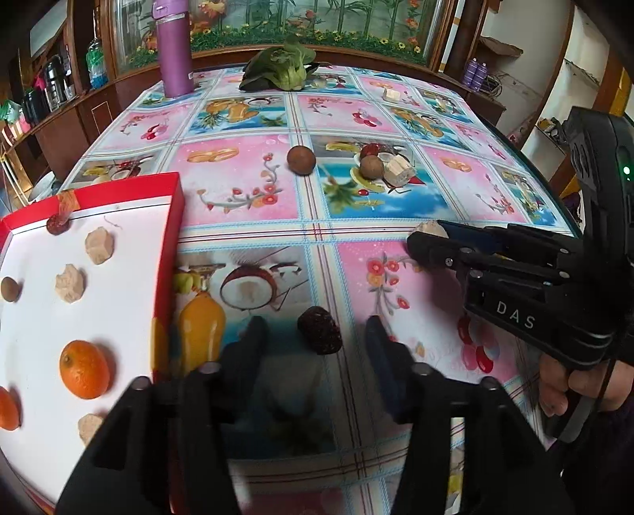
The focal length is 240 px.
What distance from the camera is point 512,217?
0.221 meters

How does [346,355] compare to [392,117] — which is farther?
[392,117]

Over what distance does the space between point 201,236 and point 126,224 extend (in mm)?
70

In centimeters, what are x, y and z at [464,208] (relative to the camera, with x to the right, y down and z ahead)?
(15.3, -5.3, 21.0)

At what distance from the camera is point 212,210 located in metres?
0.171

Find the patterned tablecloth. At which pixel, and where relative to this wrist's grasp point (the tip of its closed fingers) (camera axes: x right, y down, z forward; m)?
[246,198], offset (-0.053, -0.083, 0.050)

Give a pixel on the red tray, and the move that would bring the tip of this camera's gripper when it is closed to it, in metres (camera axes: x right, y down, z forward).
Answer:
(174, 221), offset (-0.092, -0.061, 0.010)

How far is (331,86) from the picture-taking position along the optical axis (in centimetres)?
37.2

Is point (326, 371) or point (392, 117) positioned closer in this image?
point (326, 371)

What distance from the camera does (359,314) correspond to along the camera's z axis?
13.8cm

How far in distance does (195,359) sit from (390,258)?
13.8 centimetres

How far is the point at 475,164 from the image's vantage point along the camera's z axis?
0.899 ft

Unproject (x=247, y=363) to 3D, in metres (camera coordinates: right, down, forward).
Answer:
(-0.025, 0.037, 0.081)

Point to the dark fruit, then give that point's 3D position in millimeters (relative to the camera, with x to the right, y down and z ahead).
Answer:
(319, 330), at (3, 36, 122)

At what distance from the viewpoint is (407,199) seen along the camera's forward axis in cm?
20.3

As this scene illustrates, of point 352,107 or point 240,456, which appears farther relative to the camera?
point 352,107

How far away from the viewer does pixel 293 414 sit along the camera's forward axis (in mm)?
103

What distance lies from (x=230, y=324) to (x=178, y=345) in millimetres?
34

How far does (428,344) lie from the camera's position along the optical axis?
5.13 inches

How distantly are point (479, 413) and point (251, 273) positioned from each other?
135mm
